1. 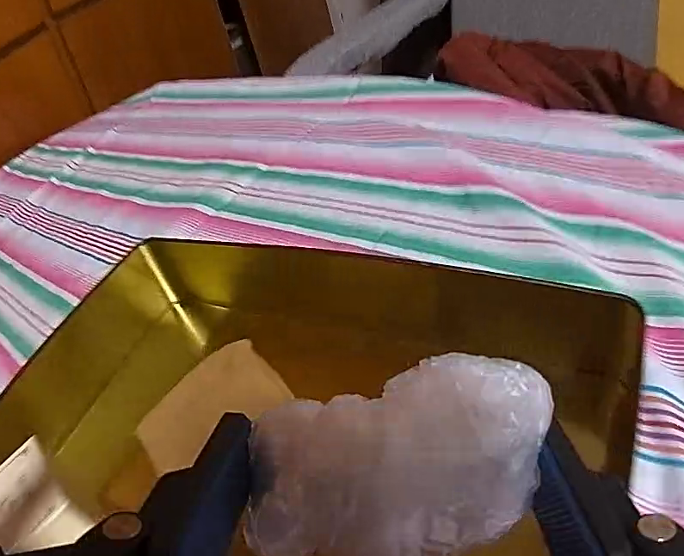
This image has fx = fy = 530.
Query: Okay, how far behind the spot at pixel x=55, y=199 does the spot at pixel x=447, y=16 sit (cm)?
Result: 35.0
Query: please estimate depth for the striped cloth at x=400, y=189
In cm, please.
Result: 35.2
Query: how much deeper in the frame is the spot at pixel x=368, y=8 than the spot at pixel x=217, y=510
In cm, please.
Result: 120.3
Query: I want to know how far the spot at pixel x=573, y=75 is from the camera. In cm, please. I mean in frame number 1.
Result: 45.0
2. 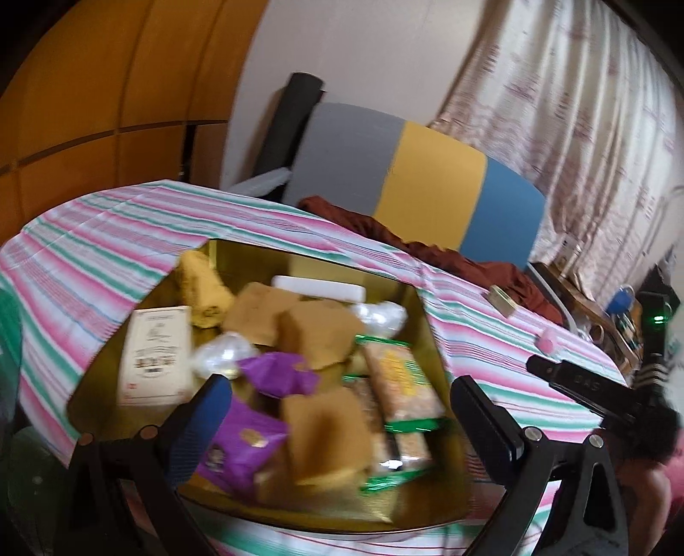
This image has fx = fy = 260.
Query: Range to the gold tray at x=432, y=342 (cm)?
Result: 24.9
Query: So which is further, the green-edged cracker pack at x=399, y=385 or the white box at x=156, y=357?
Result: green-edged cracker pack
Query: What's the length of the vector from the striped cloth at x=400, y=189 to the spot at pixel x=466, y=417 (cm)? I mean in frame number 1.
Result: 27.1
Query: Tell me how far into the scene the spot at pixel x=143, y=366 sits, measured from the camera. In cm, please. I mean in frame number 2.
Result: 13.4
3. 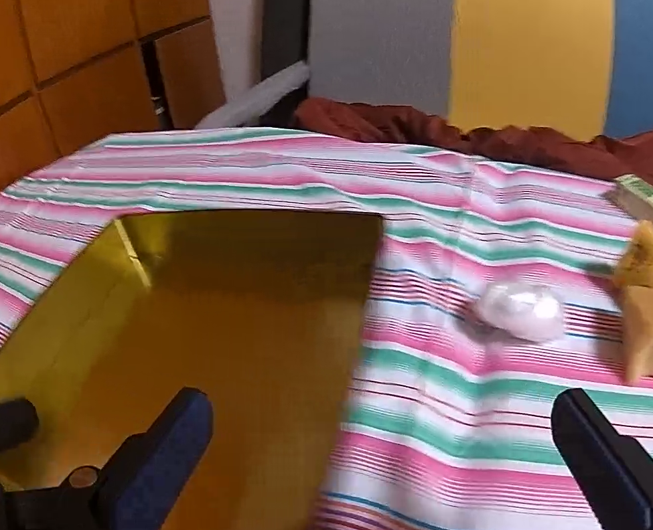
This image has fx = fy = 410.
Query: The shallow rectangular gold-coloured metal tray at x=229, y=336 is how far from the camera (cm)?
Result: 29.7
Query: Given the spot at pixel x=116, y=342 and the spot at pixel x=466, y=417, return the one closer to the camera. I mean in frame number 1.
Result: spot at pixel x=466, y=417
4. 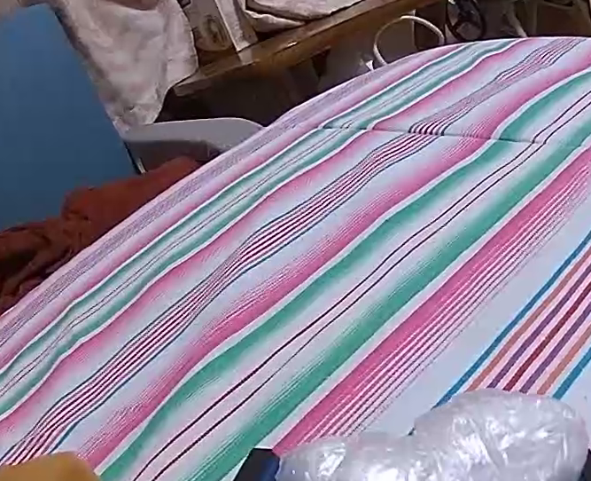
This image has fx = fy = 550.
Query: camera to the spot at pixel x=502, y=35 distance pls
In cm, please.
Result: 148.4
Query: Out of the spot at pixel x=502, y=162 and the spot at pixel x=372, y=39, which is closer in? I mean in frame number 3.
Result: spot at pixel x=502, y=162
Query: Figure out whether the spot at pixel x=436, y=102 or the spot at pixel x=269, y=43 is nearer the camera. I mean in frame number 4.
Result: spot at pixel x=436, y=102
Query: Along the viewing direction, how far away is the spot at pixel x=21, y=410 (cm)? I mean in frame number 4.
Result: 27.2
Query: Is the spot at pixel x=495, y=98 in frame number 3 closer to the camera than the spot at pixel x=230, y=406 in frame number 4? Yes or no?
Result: No
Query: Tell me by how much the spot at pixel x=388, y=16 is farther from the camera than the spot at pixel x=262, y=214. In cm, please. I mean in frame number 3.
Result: 53.2
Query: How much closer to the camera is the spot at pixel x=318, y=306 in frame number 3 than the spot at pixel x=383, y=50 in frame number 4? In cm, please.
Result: 72.3
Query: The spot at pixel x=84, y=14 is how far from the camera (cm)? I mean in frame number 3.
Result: 78.9
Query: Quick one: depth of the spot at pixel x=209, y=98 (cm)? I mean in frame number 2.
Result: 81.5
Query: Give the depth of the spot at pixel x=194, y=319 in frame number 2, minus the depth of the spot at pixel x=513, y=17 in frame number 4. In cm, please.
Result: -123.1
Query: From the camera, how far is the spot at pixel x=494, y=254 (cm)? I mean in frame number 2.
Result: 99.5
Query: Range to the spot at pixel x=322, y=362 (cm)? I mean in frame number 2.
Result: 23.9
